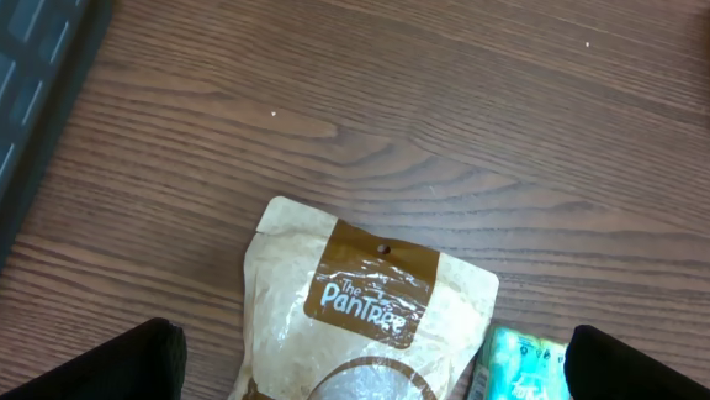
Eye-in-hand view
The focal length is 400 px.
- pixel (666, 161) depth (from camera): 11.1 inches
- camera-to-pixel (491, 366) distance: 9.0 inches
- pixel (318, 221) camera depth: 9.9 inches
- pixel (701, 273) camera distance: 10.7 inches
